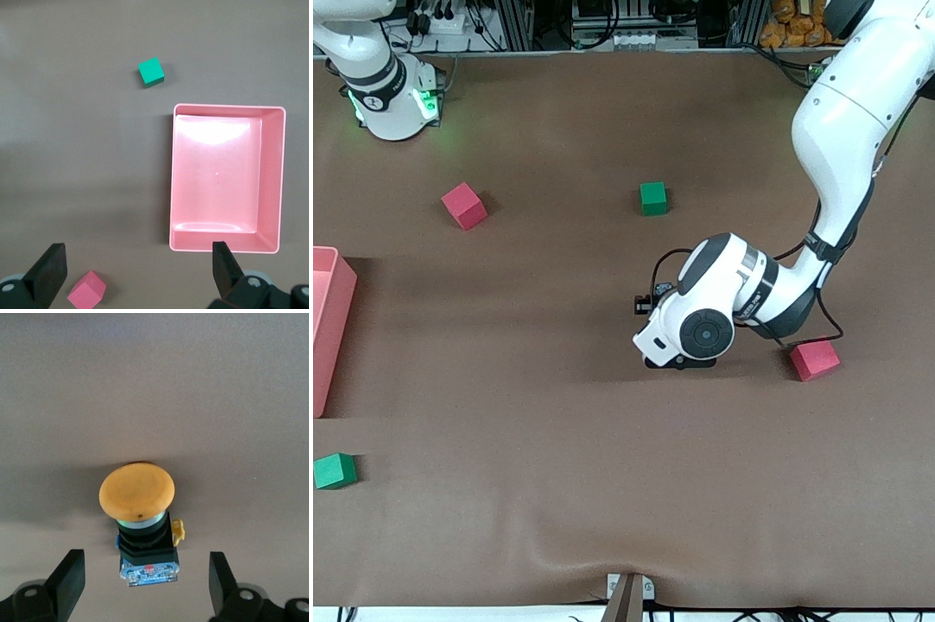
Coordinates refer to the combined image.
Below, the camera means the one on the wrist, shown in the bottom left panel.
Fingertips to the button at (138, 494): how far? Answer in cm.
5.1 cm
